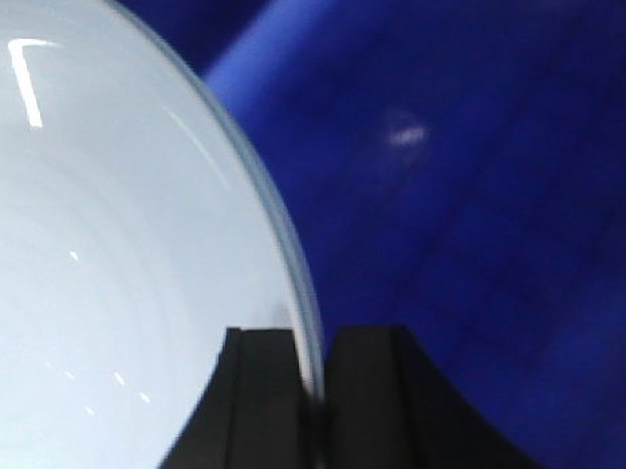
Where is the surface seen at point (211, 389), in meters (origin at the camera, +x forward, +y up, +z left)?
(0.094, -0.021, 0.014)

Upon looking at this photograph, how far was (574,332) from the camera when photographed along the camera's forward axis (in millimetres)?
279

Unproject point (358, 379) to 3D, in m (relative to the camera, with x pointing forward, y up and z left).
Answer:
(0.097, -0.021, -0.007)

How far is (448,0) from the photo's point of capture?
370mm

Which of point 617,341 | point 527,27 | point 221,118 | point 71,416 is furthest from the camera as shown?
point 527,27

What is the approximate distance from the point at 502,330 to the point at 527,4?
0.579 ft

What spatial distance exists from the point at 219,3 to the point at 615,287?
0.27m

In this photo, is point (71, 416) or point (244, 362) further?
point (71, 416)

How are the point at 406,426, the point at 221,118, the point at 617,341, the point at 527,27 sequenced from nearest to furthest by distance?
the point at 406,426 → the point at 221,118 → the point at 617,341 → the point at 527,27

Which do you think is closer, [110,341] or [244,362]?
[244,362]

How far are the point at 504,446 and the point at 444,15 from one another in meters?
0.32

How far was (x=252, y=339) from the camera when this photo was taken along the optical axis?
0.344ft

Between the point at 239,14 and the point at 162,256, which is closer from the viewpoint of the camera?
the point at 162,256

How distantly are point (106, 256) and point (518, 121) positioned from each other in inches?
9.51

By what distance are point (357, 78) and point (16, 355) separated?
251 mm

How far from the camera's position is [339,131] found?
0.35 meters

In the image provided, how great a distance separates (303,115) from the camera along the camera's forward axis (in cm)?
34.7

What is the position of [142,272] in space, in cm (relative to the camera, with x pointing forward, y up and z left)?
(13.9, -0.8, 3.5)

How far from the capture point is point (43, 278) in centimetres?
14.8

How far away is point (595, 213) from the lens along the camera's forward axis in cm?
30.1

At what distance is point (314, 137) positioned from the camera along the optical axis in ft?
1.12

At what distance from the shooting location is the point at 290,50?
0.37 m

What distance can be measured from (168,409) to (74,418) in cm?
2.5
